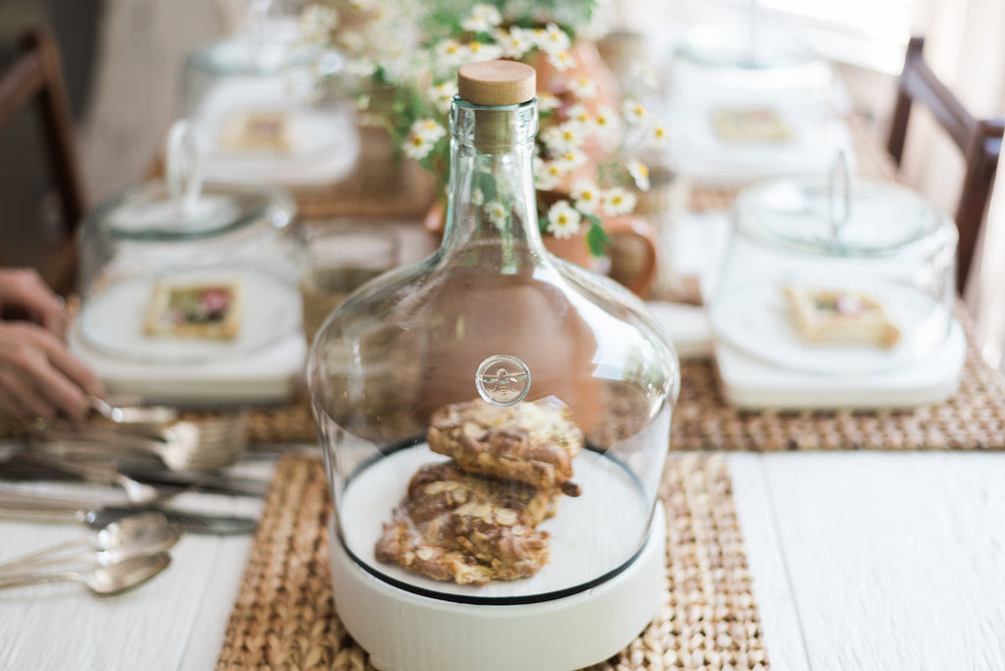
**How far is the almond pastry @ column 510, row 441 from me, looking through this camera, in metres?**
approx. 1.084 metres

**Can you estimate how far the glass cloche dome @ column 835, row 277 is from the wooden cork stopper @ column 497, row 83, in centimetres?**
approx. 61.6 centimetres

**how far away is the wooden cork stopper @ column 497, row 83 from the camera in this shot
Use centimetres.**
approx. 101.2 centimetres

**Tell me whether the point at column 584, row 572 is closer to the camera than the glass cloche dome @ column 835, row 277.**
yep

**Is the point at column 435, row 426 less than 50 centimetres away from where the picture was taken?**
nope

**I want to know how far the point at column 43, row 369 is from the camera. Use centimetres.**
approx. 130.9 centimetres

